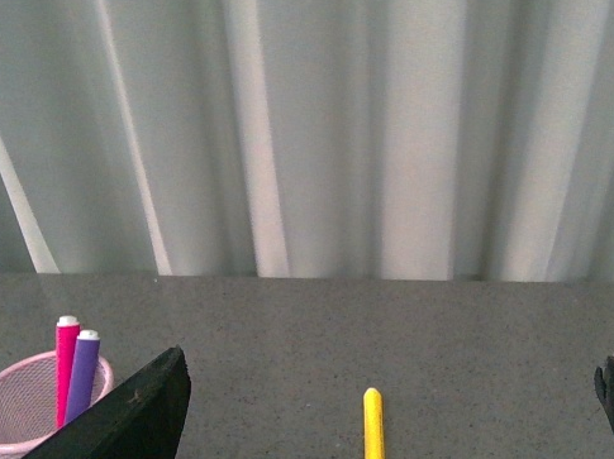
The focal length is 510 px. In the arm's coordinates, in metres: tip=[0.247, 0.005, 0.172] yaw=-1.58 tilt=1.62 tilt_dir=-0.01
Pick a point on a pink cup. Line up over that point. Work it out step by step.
Pink cup: at (10, 419)
Going straight down, the gripper lands: below the picture
Gap right in the picture ≈ -0.255 m
Gap up in the picture ≈ 0.184 m
Picture right, in the arm's axes = (cos(yaw), sin(yaw)) = (cos(-1.58), sin(-1.58)) = (-0.009, -1.000)
Picture up, in the arm's axes = (-sin(yaw), cos(yaw)) = (1.000, -0.009)
Move = gap right × picture right + gap up × picture up = -0.255 × (-0.009, -1.000) + 0.184 × (1.000, -0.009) = (0.186, 0.253) m
Goal = tip + move = (0.247, 0.005) + (0.186, 0.253) = (0.433, 0.258) m
Distance to move = √(0.186² + 0.253²) = 0.314 m
Lined up already (within 0.02 m)? 0.314 ≥ 0.02, so no
